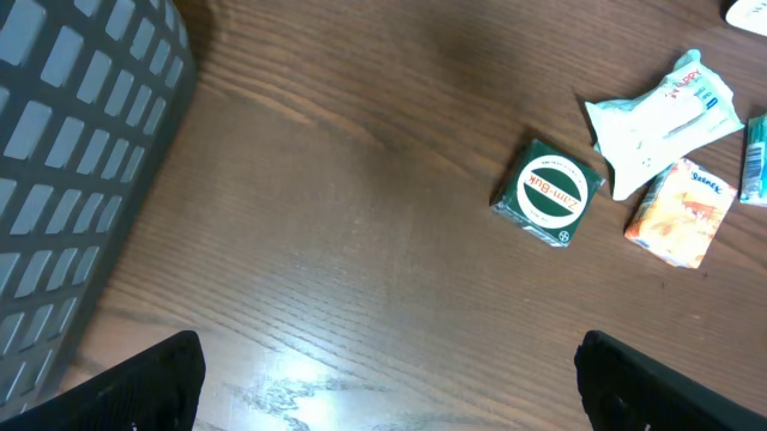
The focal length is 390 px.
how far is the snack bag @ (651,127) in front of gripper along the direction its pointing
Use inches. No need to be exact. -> Still 9in.
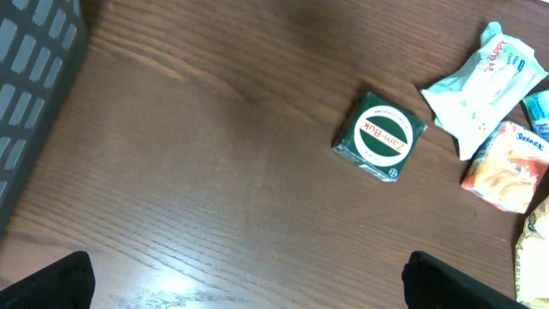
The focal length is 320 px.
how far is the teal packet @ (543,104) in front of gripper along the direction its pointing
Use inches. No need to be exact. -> Still 9in.
